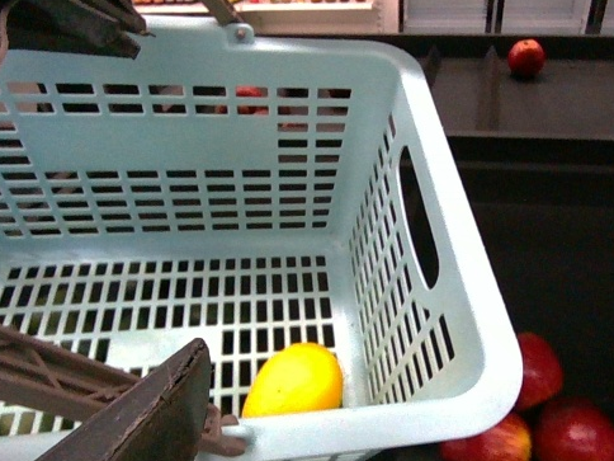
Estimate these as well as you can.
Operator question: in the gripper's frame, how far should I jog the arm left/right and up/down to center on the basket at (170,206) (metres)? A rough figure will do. Left 0.18m; down 0.11m
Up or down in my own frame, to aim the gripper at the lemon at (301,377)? Down
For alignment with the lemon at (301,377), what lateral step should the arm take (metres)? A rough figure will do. Left 0.06m
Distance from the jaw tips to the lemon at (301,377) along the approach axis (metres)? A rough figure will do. Approx. 0.17m
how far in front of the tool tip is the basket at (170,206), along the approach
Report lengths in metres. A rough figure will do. Approx. 0.31m
